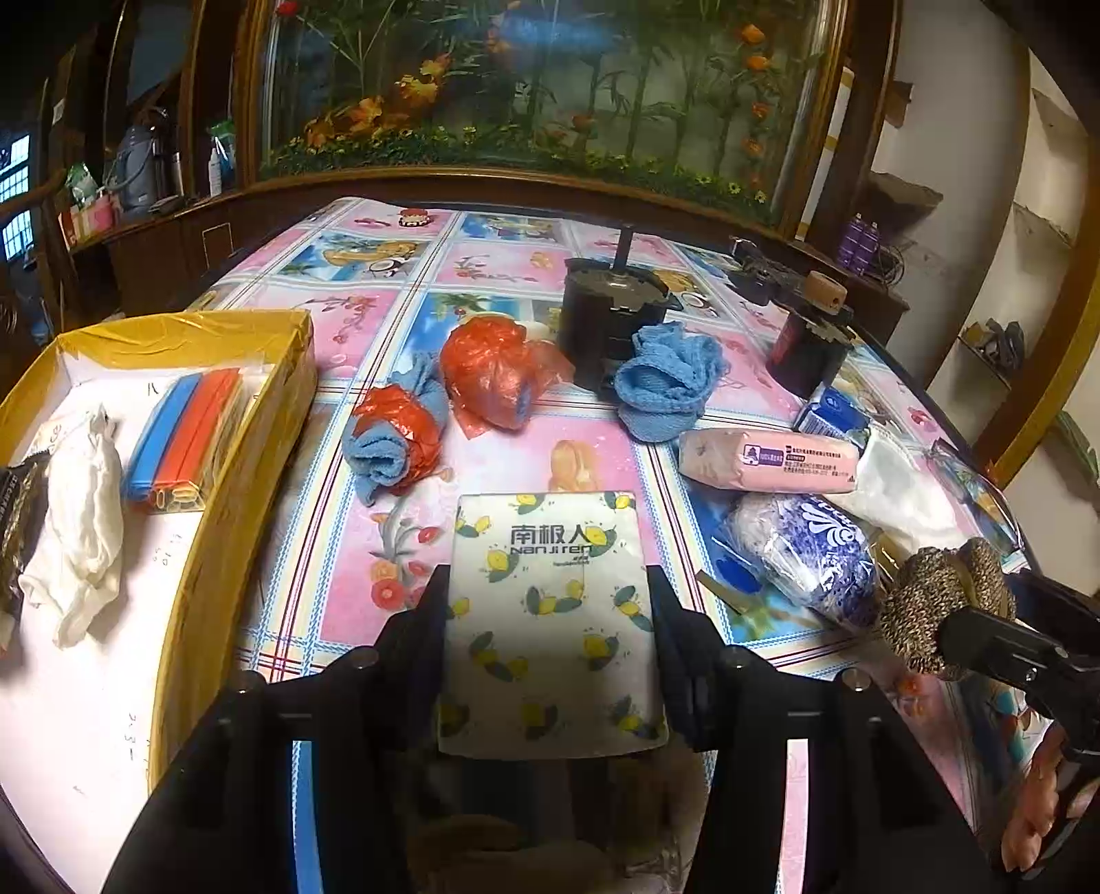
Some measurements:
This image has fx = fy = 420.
To reach the lemon-print tissue pack at (548, 641), which vertical direction in the picture must the pink packet at (762, 461) travel?
(a) down
(b) up
(a) down

What 3D move in camera directions (left/right, up/down, forward/back) takes the white cloth at (895, 494) to the position of the blue cloth at (674, 371)?
(a) left: 136 mm, up: 61 mm, forward: 10 mm
(b) right: 136 mm, down: 61 mm, forward: 10 mm
(c) left: 136 mm, down: 61 mm, forward: 10 mm
(d) right: 136 mm, up: 61 mm, forward: 10 mm
(a) left: 136 mm, up: 61 mm, forward: 10 mm

To be at the pink packet at (762, 461), must the lemon-print tissue pack at (548, 641) go farther from the camera or closer to it?
(a) farther
(b) closer
(a) farther

Compared to the lemon-print tissue pack at (548, 641), is the pink packet at (762, 461) more to the left or to the right in this photo?
(a) left
(b) right
(b) right

Would a 20 mm gap between the fingers be too small for the blue cloth at (674, 371)?
(a) No
(b) Yes
(b) Yes

